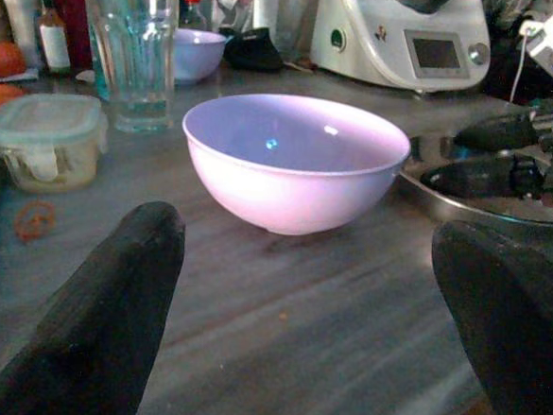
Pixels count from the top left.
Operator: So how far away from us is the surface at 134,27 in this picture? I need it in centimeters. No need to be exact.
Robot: Its depth is about 32 centimeters.
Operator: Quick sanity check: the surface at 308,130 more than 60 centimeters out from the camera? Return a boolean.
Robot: False
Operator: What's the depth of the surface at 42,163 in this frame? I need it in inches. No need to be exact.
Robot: Roughly 10 inches from the viewpoint.
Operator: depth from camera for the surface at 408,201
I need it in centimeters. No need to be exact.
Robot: It's 28 centimeters away.
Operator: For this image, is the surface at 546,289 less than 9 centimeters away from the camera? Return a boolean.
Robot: True
